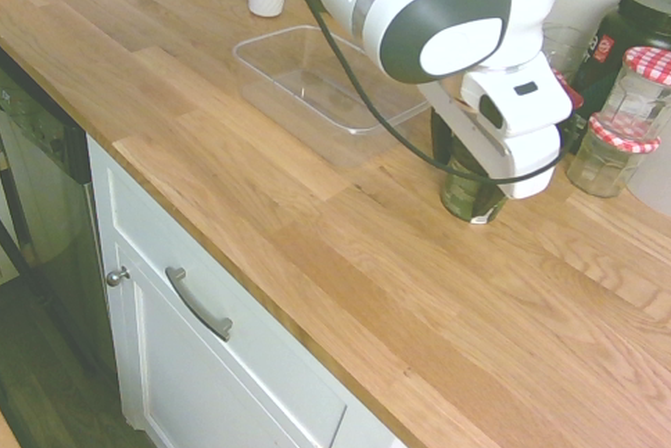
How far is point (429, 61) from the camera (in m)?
0.417
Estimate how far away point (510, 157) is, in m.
0.494
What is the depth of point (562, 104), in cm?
46.4
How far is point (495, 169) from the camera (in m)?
0.531
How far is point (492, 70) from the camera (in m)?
0.475
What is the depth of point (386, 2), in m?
0.412
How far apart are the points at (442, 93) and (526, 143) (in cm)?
13.6
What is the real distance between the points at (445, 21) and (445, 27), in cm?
0.4
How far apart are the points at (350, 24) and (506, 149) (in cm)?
19.2
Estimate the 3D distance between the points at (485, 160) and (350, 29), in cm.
20.3
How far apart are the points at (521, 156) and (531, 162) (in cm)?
1.4
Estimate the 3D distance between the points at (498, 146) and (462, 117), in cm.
6.2
